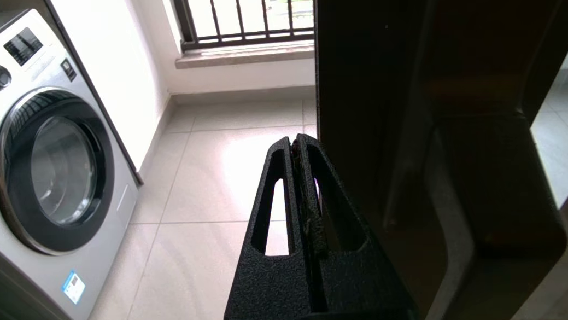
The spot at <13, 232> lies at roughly 863 mm from the camera.
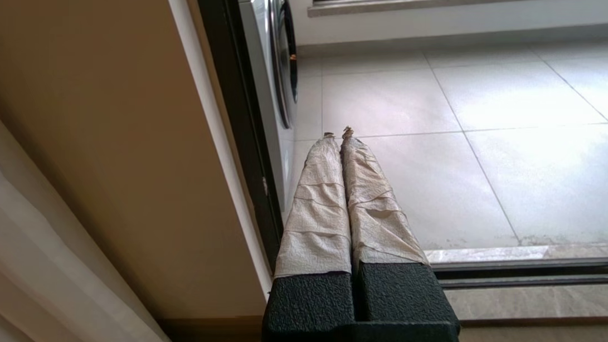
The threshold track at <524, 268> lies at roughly 1036 mm from the camera.
